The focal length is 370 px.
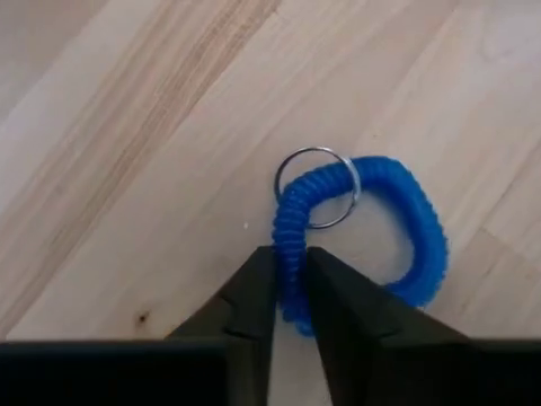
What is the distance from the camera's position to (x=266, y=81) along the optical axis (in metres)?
0.107

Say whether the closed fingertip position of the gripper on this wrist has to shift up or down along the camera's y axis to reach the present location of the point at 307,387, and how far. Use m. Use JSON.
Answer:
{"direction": "down", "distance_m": 0.032}

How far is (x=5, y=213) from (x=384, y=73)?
11.7 centimetres

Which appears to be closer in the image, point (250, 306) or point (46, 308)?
point (250, 306)

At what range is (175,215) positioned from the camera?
0.102 m

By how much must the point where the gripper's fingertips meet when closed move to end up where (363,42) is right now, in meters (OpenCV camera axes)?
(0.021, -0.066, 0.000)

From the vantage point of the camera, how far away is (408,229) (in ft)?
0.332

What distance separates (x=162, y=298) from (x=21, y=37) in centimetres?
8.8

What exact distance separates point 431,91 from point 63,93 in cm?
10.8

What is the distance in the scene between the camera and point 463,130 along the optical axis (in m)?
0.108

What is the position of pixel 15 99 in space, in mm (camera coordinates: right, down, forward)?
(-75, -30, 104)

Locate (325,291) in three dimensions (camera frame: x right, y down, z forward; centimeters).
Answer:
(1.3, 2.0, 8.5)

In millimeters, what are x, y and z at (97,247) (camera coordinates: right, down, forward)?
(-49, 12, 101)

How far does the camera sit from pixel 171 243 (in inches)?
4.00

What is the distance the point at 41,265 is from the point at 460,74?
0.133 metres

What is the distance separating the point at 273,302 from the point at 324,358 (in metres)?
0.019

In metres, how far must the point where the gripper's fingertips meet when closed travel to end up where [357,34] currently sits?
0.071

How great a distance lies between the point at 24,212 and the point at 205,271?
5.4 cm

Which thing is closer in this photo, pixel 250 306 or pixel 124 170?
pixel 250 306

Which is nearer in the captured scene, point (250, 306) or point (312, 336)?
point (250, 306)

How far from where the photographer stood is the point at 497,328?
10.2cm

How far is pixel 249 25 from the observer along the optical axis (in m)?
0.109

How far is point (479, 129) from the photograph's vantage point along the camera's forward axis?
10.8cm

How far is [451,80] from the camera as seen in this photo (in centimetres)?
10.9

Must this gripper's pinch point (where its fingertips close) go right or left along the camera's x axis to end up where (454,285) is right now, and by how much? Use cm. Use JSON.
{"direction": "right", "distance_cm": 4.4}
